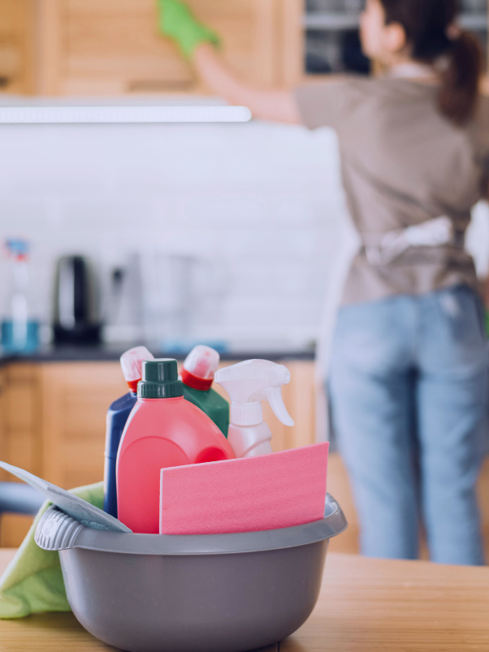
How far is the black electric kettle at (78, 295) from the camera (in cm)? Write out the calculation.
Edge pixels: (77, 255), (77, 345)
True size: about 26.6 cm
Apparent size = 345 - 255 = 90 px
Focal length: about 760 px
Depth = focal length * true size / apparent size = 760 * 26.6 / 90 = 224.6 cm
